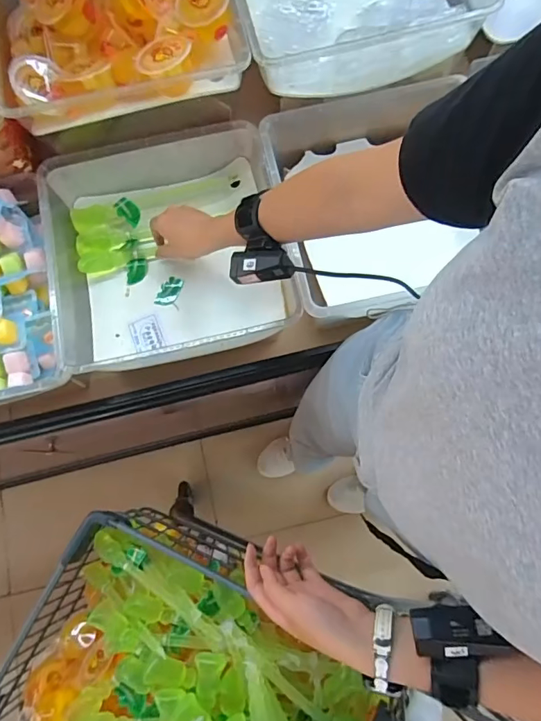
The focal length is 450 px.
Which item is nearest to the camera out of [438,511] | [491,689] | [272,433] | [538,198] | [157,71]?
[538,198]

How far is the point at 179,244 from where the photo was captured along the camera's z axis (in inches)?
22.65

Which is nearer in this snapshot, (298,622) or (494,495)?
(494,495)

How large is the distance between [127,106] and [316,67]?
23.8cm

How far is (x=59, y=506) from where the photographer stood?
131.0 cm

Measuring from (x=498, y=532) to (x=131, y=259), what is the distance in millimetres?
570

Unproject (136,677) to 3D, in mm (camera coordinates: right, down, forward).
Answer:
(-160, 378, 540)

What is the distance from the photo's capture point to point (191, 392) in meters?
0.67

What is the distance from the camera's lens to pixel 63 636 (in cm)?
70.5

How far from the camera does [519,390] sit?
212 mm

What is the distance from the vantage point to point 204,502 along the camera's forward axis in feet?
4.24

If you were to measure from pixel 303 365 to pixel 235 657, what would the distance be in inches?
15.06

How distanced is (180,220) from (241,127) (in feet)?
0.55

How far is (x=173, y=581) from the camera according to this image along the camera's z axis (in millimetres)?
599

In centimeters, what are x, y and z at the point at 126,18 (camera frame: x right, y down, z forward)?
(-19.1, -45.4, 60.1)

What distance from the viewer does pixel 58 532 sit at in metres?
1.31

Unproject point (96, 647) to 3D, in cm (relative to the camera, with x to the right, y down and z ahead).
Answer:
(-24.0, 39.6, 62.6)

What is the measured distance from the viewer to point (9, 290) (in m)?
0.59

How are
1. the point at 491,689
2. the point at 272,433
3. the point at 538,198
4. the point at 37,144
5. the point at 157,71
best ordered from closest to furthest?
the point at 538,198, the point at 491,689, the point at 157,71, the point at 37,144, the point at 272,433

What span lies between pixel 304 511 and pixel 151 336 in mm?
861

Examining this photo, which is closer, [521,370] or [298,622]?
[521,370]

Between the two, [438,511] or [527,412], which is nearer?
[527,412]

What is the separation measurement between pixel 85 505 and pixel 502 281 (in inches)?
53.48
